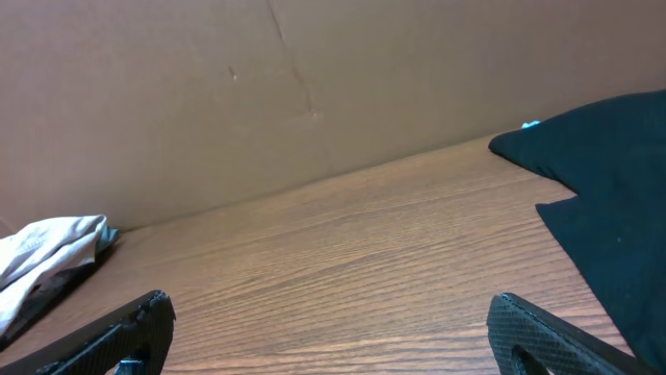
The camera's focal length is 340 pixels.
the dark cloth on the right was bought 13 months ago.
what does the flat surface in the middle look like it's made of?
wood or wood-look laminate

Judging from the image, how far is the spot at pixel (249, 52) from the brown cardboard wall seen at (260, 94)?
0.069 meters.

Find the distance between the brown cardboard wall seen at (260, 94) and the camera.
0.581 meters.

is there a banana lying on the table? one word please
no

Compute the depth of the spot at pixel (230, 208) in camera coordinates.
0.692 meters.

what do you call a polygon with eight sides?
a polygon with eight sides is called an octagon.

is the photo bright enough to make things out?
yes, the scene is lit well enough to see everything clearly.

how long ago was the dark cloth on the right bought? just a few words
13 months ago

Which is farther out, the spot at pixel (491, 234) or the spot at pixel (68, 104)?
The spot at pixel (68, 104).

